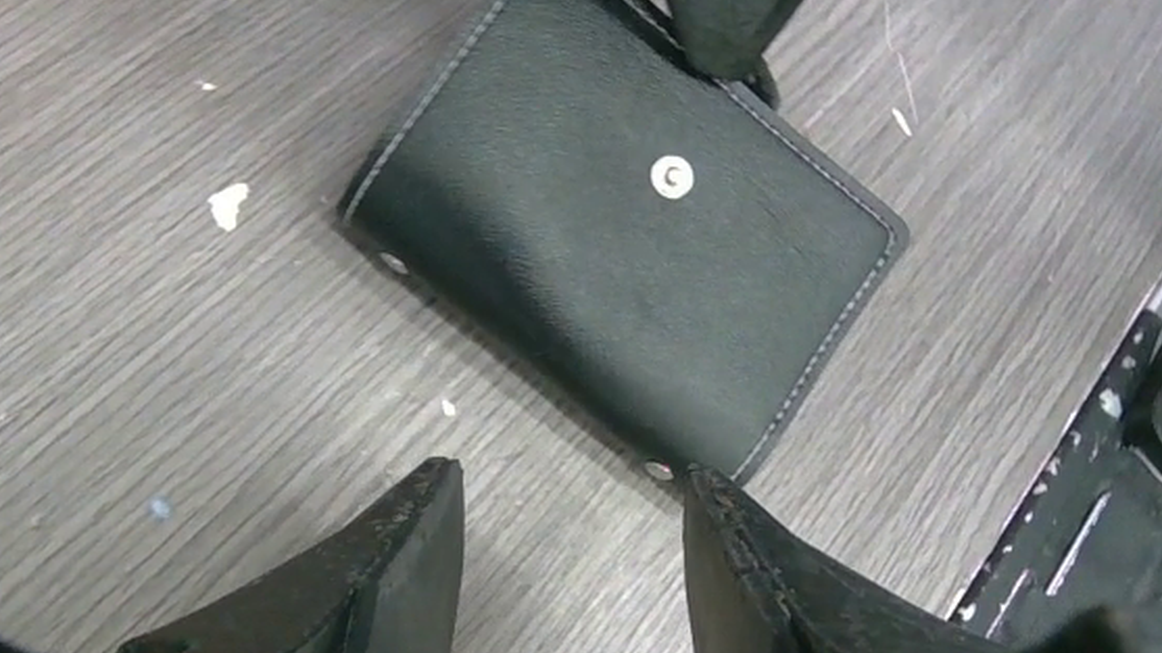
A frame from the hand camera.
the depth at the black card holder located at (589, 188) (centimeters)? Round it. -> 18 centimeters.
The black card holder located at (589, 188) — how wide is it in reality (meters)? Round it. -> That'd be about 0.10 meters.
